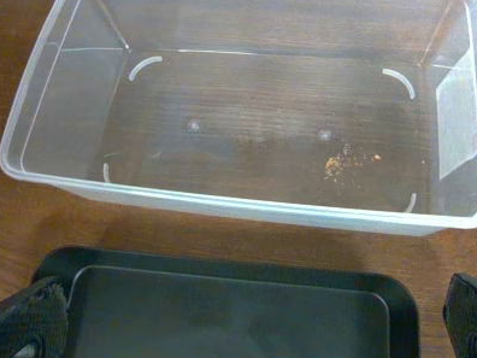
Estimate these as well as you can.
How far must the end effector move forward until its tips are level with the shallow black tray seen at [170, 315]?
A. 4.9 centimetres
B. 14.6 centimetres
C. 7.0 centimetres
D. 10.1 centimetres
B. 14.6 centimetres

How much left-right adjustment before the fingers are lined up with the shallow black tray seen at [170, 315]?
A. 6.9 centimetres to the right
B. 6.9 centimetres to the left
B. 6.9 centimetres to the left

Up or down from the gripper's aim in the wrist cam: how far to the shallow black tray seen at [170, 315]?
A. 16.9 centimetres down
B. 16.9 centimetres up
A. 16.9 centimetres down

